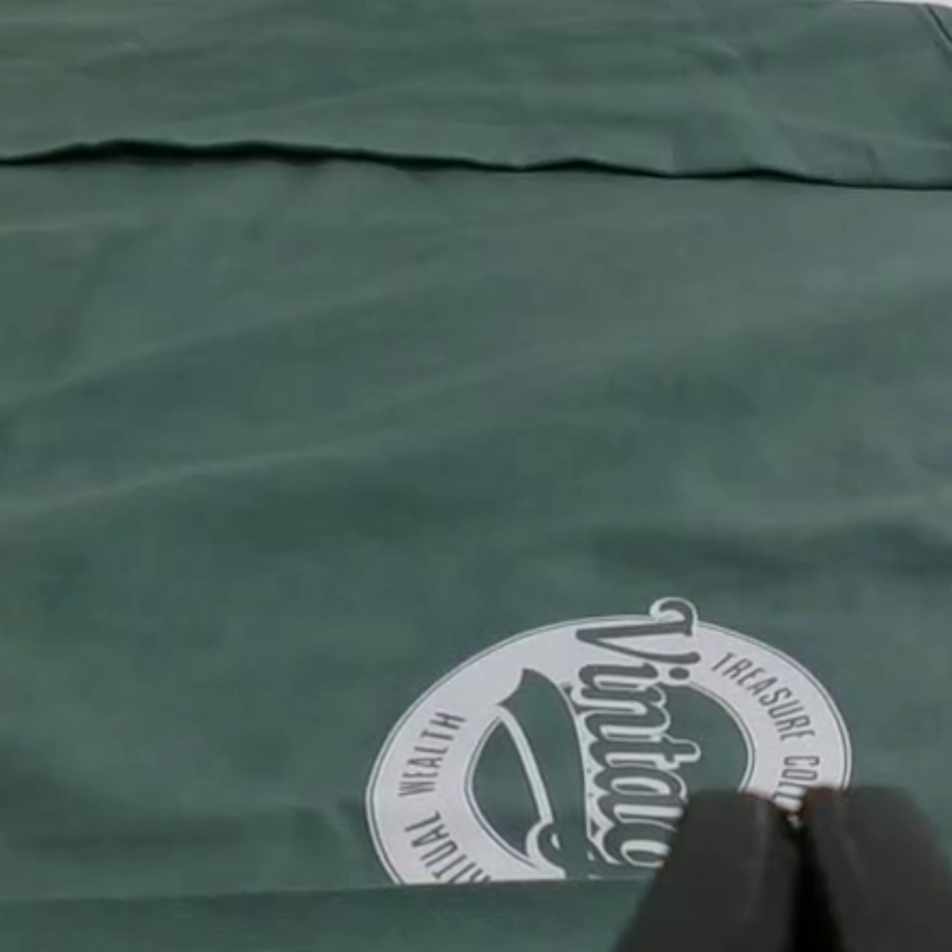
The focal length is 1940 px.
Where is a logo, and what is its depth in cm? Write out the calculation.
Pixel: (609, 716)
Edge pixels: (367, 803), (828, 696)
Size in the image = √((828 − 367)² + (803 − 696)²) = 473 px
Actual size ≈ 7.9 cm
Depth = focal length × actual size ÷ size in the image = 1940 × 7.9 ÷ 473 = 32.4 cm
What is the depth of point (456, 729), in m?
0.334
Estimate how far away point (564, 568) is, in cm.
36.5
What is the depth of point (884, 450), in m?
0.382
